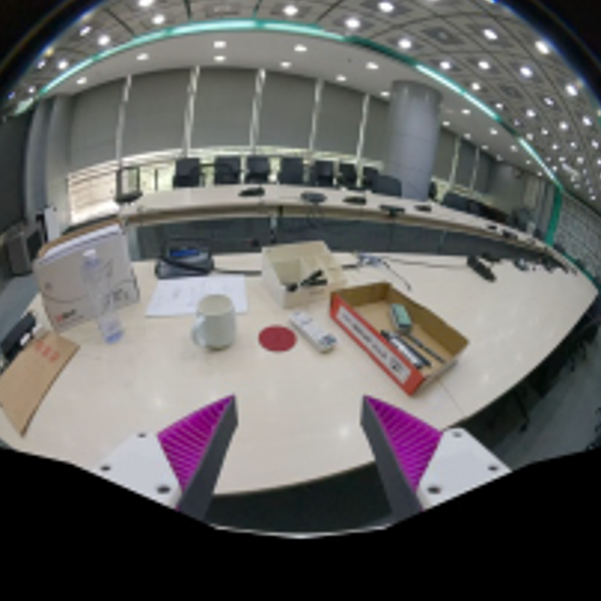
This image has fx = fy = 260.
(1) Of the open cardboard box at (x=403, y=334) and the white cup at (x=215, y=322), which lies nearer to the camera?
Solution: the white cup
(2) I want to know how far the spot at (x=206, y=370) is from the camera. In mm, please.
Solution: 508 mm
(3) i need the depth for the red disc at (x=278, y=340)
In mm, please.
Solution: 613 mm
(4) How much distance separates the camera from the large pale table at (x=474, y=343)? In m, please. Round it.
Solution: 0.67 m
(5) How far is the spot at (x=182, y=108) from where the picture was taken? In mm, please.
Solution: 3489 mm
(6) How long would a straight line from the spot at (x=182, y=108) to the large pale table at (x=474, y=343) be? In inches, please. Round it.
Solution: 216 in
